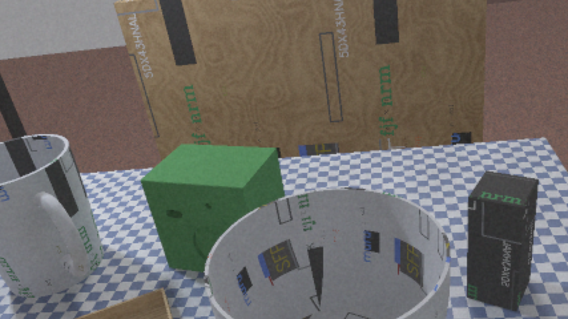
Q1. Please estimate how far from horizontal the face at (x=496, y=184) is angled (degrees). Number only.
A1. 0

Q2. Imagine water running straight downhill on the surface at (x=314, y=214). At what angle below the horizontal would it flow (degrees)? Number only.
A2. 87

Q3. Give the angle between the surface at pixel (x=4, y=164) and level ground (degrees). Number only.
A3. 89

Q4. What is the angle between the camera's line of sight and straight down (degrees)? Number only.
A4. 63

